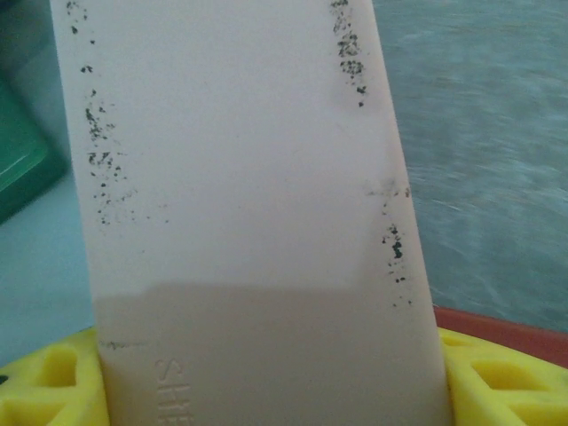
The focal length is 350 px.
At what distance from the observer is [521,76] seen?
0.712 feet

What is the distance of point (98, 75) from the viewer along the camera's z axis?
0.226 feet

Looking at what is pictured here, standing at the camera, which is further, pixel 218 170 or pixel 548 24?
pixel 548 24

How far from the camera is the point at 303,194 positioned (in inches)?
2.60

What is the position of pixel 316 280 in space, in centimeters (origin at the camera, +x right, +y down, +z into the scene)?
(0.5, 1.3, 6.5)

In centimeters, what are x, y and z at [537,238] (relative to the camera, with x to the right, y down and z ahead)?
(13.8, 1.6, 19.0)

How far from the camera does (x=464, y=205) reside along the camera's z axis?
201 mm

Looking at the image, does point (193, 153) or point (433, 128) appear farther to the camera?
point (433, 128)

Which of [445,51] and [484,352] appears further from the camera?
[445,51]

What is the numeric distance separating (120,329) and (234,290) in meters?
0.023

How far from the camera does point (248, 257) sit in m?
0.065

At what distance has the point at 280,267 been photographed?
6.5cm

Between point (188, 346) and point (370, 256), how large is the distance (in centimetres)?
3.8

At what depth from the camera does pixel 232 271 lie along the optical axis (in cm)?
6.5

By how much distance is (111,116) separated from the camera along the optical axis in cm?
6.8

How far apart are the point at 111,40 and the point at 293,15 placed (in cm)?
3.7

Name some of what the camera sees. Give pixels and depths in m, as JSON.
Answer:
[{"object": "white eraser", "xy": [248, 177], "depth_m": 0.066}]

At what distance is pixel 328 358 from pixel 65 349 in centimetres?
5.4
